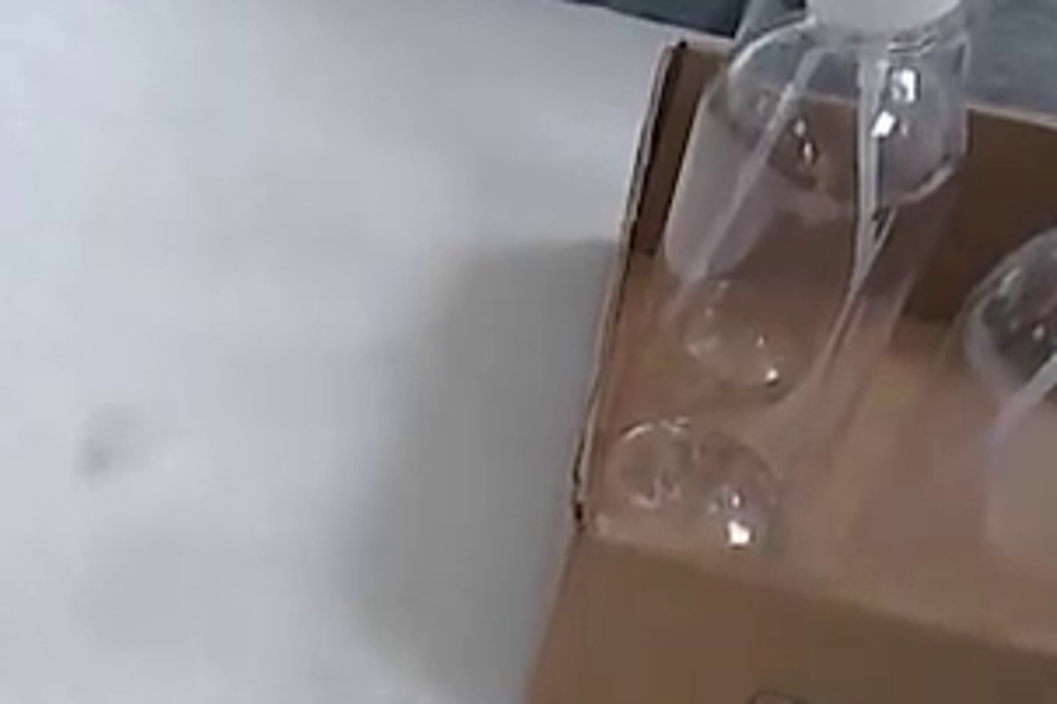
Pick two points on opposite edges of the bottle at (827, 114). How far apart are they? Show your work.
Physical size ~ 3.9 cm
Endpoints: (717, 78), (959, 159)
Apparent size = sqrt((959 - 717)**2 + (159 - 78)**2) = 255 px
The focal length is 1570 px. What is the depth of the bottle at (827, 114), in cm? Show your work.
Distance = focal length * physical size / apparent size = 1570 * 3.9 / 255 = 24.0 cm
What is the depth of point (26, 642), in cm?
27.0
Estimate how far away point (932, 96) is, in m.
0.236
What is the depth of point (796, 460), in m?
0.301
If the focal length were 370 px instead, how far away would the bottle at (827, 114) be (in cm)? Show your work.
Distance = focal length * physical size / apparent size = 370 * 3.9 / 255 = 5.7 cm
